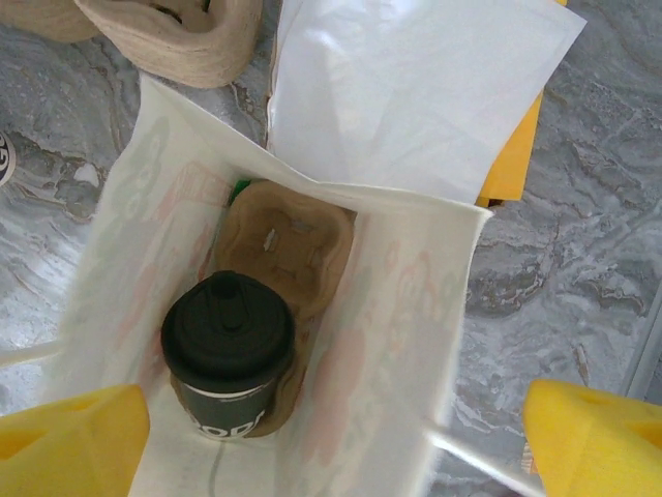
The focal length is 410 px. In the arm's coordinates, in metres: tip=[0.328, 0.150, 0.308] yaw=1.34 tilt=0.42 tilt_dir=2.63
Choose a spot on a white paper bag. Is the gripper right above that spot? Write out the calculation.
White paper bag: pixel (400, 93)
Spot straight below the gripper: (298, 281)
Offset right in the image ≈ 0.089 m
Offset up in the image ≈ 0.155 m
Image right, in the arm's axes = (cos(yaw), sin(yaw)) = (cos(1.34), sin(1.34)) = (0.229, 0.973)
Image up, in the arm's axes = (-sin(yaw), cos(yaw)) = (-0.973, 0.229)
Move = offset right * image right + offset up * image up = 0.089 * (0.229, 0.973) + 0.155 * (-0.973, 0.229) = (-0.130, 0.122) m
Target = tip + move = (0.328, 0.150) + (-0.130, 0.122) = (0.198, 0.272) m
Length of the move = sqrt((-0.130)^2 + 0.122^2) = 0.178 m
Lined up (within 0.02 m)? 0.178 >= 0.02, so no
